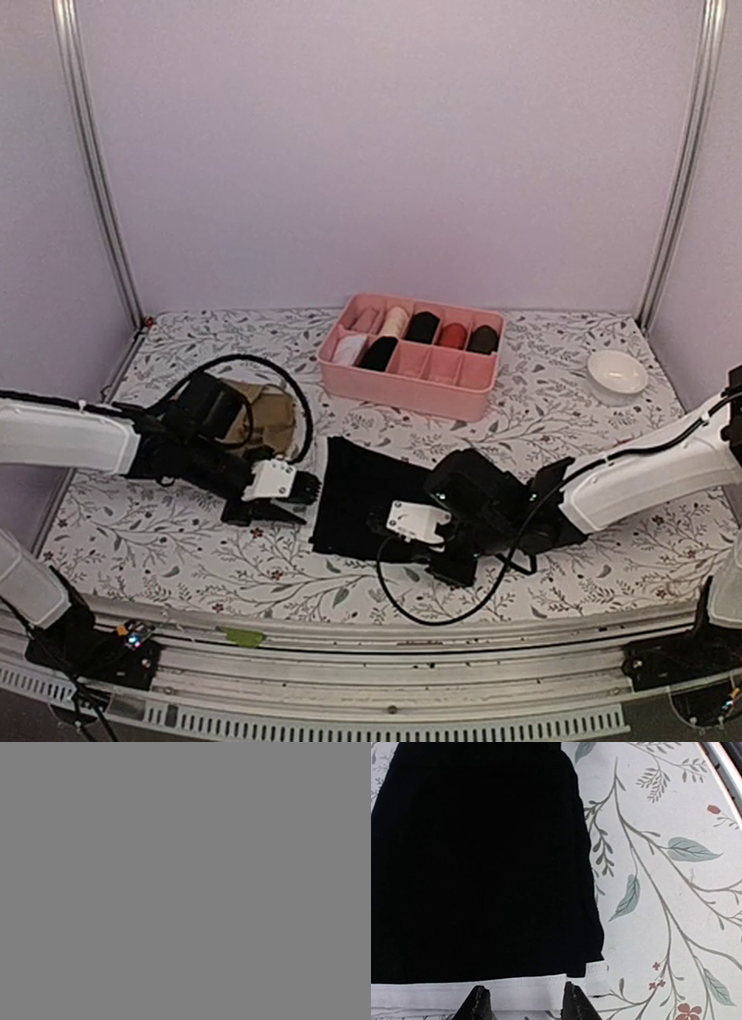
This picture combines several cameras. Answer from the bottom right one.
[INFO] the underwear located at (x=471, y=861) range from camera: 7 in
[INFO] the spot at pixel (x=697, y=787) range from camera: 6 in
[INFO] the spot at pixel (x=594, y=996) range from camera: 6 in
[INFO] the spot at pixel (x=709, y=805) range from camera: 6 in
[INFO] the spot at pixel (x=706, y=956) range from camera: 5 in
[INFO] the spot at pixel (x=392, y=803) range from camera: 8 in
